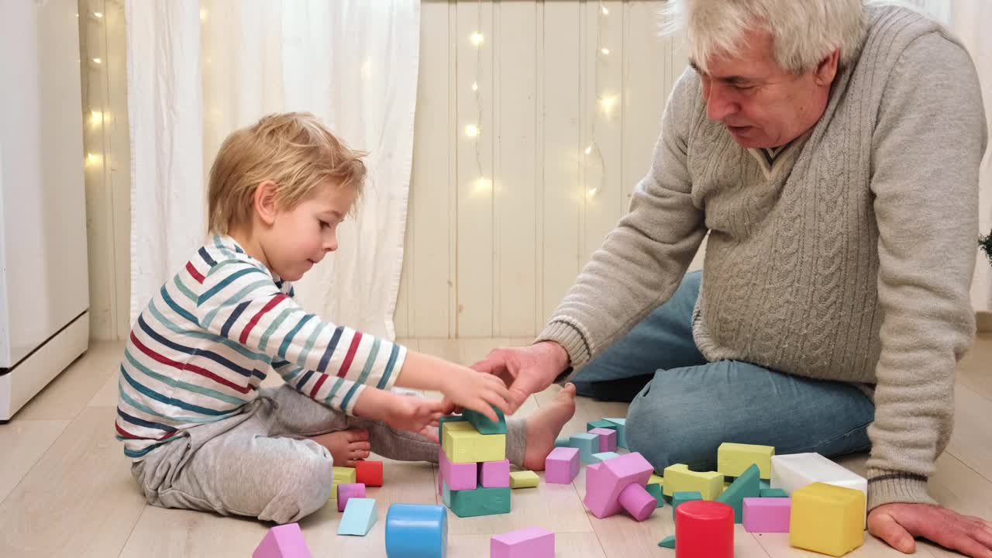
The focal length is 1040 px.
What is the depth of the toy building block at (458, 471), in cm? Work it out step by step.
Opposite edges: (439, 450), (474, 489)
True size ≈ 7.4 cm
Apparent size = √((474 − 439)² + (489 − 450)²) = 52 px
Distance = focal length × true size ÷ apparent size = 1040 × 7.4 ÷ 52 = 148.0 cm
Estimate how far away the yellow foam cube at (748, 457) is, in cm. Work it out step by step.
Opposite edges: (716, 459), (771, 462)
True size ≈ 8.5 cm
Apparent size = √((771 − 716)² + (462 − 459)²) = 55 px
Distance = focal length × true size ÷ apparent size = 1040 × 8.5 ÷ 55 = 160.7 cm
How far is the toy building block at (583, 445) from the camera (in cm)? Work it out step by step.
Opposite edges: (584, 432), (584, 462)
True size ≈ 5.2 cm
Apparent size = 462 − 432 = 30 px
Distance = focal length × true size ÷ apparent size = 1040 × 5.2 ÷ 30 = 180.3 cm
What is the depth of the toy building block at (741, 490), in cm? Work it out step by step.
Opposite edges: (718, 501), (755, 464)
True size ≈ 7.5 cm
Apparent size = √((755 − 718)² + (501 − 464)²) = 52 px
Distance = focal length × true size ÷ apparent size = 1040 × 7.5 ÷ 52 = 150.0 cm
